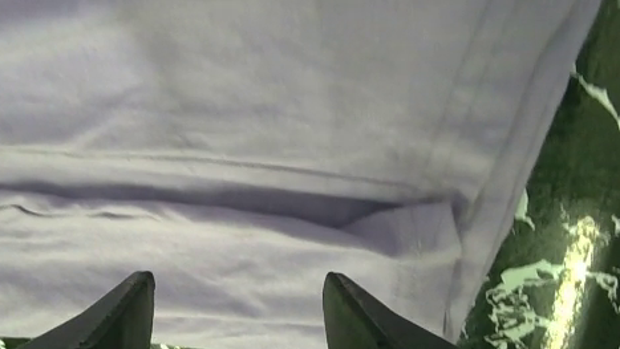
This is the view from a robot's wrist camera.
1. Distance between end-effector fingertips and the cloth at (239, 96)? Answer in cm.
6.6
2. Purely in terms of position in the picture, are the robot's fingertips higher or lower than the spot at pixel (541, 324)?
higher
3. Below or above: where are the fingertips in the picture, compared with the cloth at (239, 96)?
below
